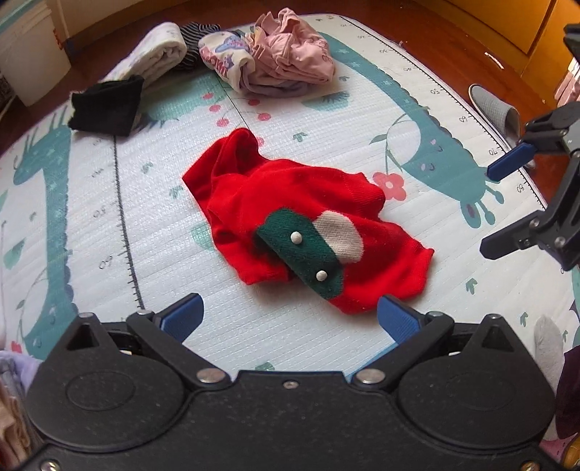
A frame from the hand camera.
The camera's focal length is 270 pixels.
[INFO] the surface at 217,347–the surface at 431,254 distance (inches): 12.1
[INFO] the surface at 245,60–the surface at 357,45 distance (inches): 15.6
[INFO] the surface at 495,252–the surface at 274,31 distance (inches): 24.0
